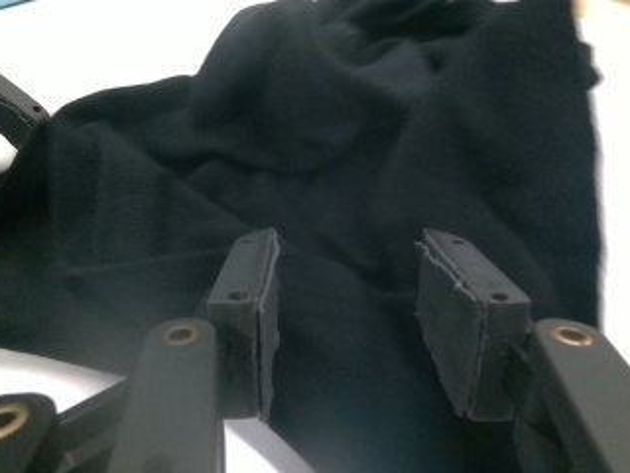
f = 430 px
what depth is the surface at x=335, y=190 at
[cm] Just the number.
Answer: 18.0
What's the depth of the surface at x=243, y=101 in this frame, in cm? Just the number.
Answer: 19.9
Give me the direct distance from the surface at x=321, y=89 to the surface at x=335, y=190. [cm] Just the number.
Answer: 4.4
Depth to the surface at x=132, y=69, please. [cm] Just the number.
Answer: 27.8
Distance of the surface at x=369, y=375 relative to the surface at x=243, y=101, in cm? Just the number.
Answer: 13.9
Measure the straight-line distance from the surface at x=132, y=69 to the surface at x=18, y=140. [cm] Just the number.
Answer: 12.0
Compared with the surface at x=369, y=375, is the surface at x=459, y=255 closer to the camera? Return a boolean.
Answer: True
